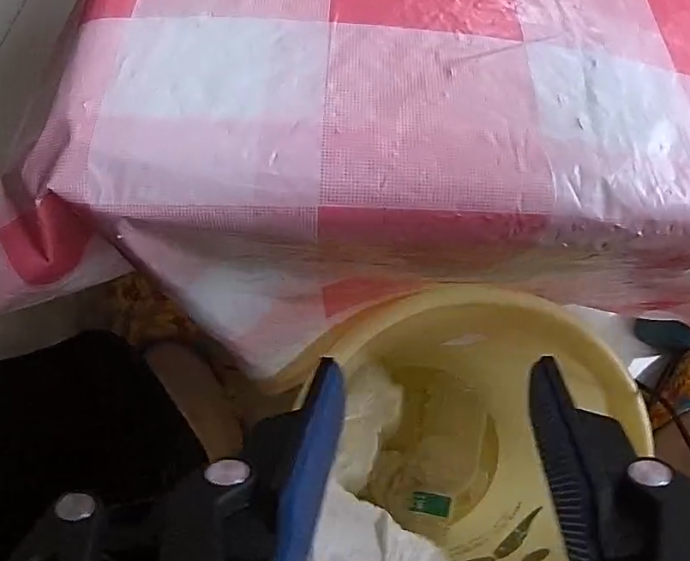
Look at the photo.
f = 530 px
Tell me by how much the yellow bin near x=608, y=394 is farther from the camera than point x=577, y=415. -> The yellow bin near x=608, y=394 is 0.206 m farther back.
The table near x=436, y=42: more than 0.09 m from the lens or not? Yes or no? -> yes
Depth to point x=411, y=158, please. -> Estimated at 0.121 m.
